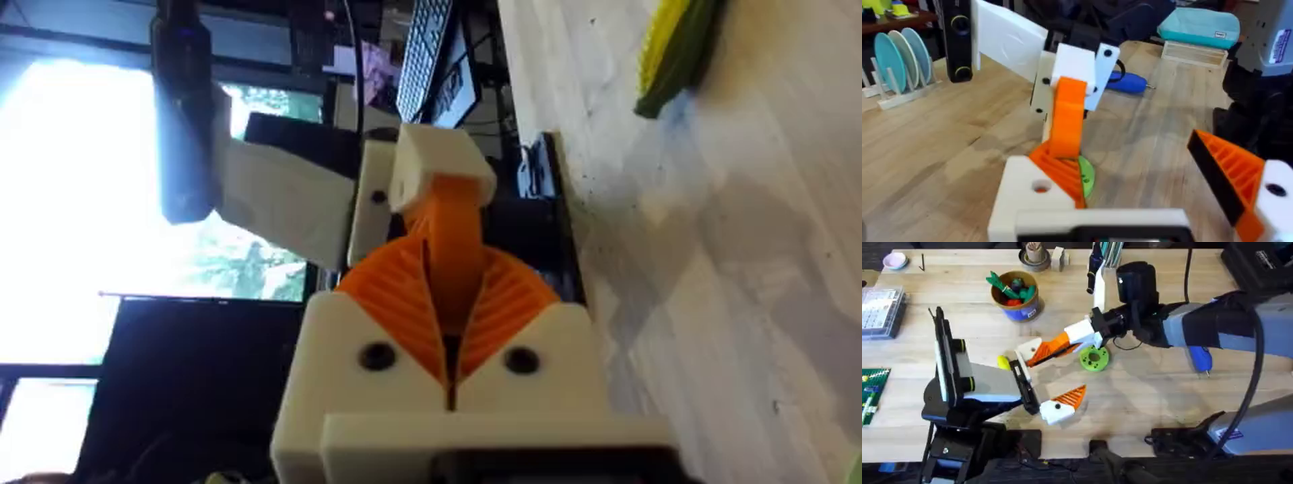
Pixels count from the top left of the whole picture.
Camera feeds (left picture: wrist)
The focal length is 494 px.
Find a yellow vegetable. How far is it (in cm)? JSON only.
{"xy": [679, 49], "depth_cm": 28.3}
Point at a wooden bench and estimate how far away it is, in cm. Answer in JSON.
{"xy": [754, 268], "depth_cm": 24.2}
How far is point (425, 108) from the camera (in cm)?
98.9
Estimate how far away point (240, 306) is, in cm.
198.7
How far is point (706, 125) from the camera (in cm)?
28.3
